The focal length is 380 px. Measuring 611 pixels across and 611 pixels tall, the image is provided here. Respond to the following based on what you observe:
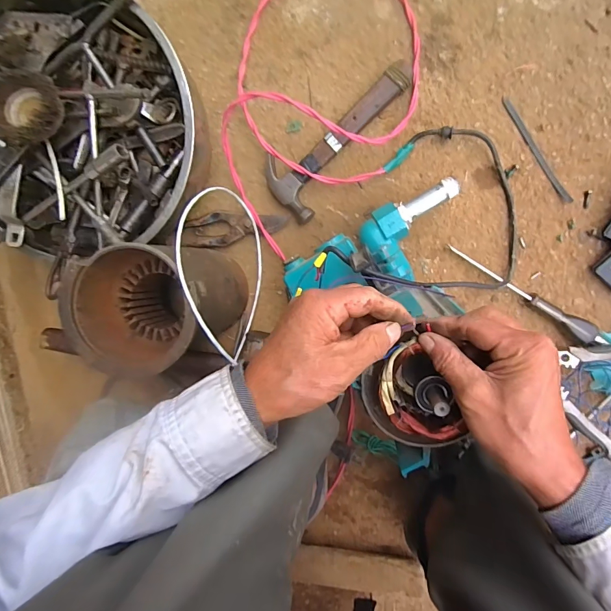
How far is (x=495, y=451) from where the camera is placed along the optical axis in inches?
9.80

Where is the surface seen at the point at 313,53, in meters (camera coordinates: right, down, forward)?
(0.015, -0.353, 0.518)

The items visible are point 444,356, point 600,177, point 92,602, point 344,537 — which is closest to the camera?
point 92,602

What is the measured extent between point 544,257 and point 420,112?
0.263 metres

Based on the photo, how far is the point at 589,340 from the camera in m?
0.479

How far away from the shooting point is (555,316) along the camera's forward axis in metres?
0.481

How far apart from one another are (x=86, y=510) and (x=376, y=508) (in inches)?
17.76

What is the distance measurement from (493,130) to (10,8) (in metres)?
0.599

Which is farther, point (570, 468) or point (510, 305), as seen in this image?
point (510, 305)

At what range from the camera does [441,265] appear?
52.2cm

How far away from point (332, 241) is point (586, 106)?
1.254 ft

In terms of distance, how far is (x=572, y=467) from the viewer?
231 mm

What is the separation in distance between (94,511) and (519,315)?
514 mm

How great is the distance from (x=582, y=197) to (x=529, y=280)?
130 mm

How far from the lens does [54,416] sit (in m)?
0.711

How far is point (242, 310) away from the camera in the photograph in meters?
0.574

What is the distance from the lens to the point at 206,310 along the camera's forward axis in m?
0.444

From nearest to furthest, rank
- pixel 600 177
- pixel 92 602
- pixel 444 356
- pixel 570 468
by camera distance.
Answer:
pixel 92 602 < pixel 570 468 < pixel 444 356 < pixel 600 177

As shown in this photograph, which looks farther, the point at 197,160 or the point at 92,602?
the point at 197,160

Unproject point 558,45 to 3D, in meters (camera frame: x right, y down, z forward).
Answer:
(0.336, -0.344, 0.461)

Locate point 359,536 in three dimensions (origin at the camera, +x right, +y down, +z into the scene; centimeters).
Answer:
(8.7, 35.3, 59.5)

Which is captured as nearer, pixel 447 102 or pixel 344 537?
pixel 447 102

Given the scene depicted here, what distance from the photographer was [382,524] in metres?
0.589
